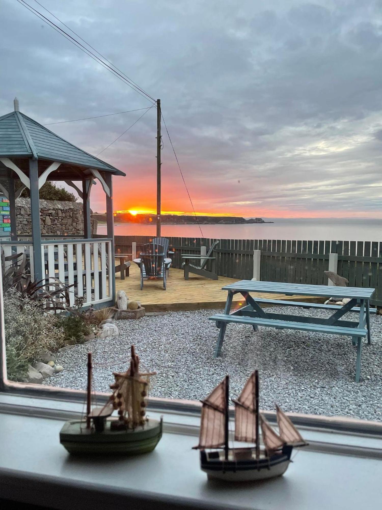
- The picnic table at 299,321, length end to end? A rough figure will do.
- 1.8 meters
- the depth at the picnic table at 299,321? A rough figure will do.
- 4.8 meters
